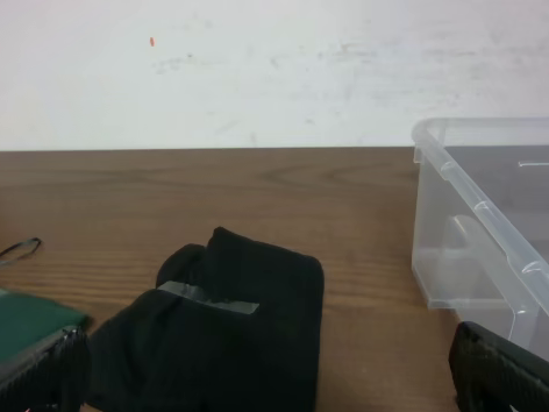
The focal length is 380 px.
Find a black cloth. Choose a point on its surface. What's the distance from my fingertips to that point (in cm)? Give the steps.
Where the fingertips would meet: at (258, 344), depth ~ 9.5 cm
Black cloth: at (193, 360), depth ~ 22.6 cm
Ahead = object depth - fingertip depth = 22.6 - 9.5 = 13.1 cm
Right of the fingertips ~ -4.0 cm
Down from the fingertips ~ 5.6 cm
Total distance = sqrt(ahead**2 + right**2 + down**2) = sqrt(13.1**2 + (-4.0)**2 + 5.6**2) = 14.8 cm
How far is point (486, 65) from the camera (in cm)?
53.6
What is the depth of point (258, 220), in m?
0.44
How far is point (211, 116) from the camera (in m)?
0.60
